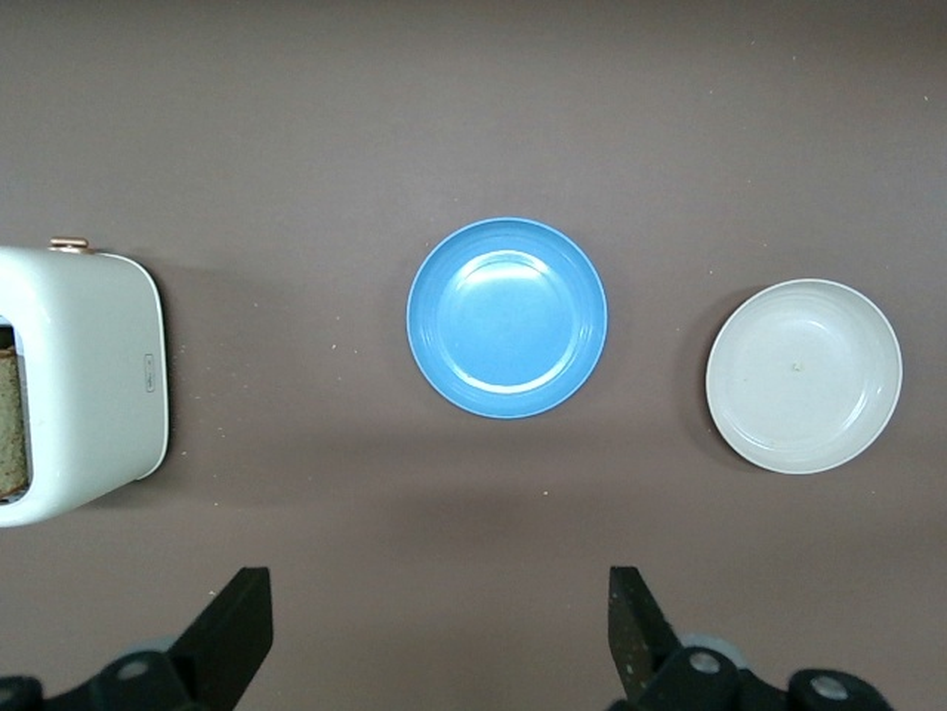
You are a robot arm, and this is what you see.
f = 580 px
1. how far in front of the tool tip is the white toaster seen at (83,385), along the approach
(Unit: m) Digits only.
0.303
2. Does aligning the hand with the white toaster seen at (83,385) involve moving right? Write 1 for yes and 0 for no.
0
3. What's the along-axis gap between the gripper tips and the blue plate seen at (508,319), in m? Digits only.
0.429
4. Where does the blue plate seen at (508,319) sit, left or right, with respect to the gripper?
right
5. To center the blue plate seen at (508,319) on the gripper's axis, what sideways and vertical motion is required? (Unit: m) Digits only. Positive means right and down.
0.040, -0.068
